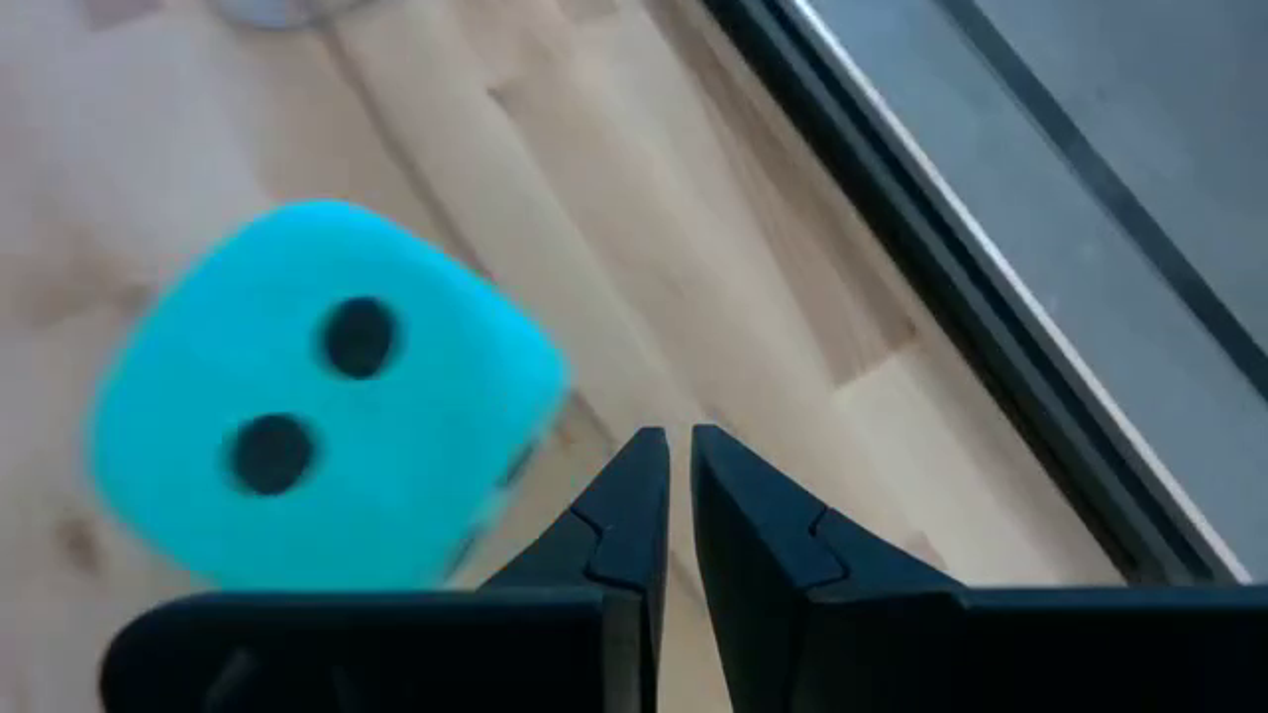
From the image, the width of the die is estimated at 8.1 cm.
